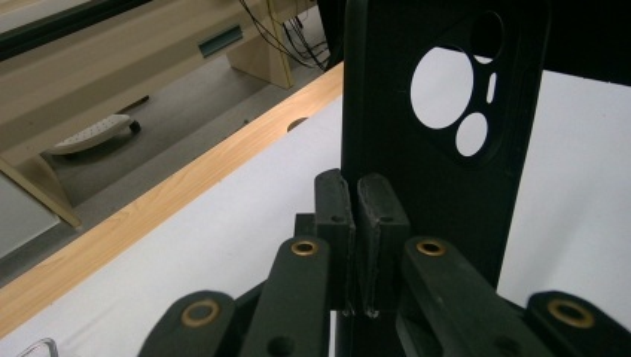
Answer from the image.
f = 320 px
Question: Point (468, 79) vs point (210, 30), which is nearer the lens?
Answer: point (468, 79)

Question: From this vantage point, how far off is point (551, 84)? Give it in inches. Digits only.
Answer: 15.9

Question: Tell me the distance from the camera to point (90, 335). Give it in inches. Digits only.
Answer: 11.2

Question: Would point (176, 85) be more than 61 inches from the camera in this shot? Write 1 for yes and 0 for no.
Answer: 1

Question: Let me check the distance from point (551, 84) to point (607, 222). Give it in inches. Digits only.
Answer: 8.4

Question: Distance from camera: which is greater, point (323, 67) or point (607, 222)?
Answer: point (323, 67)

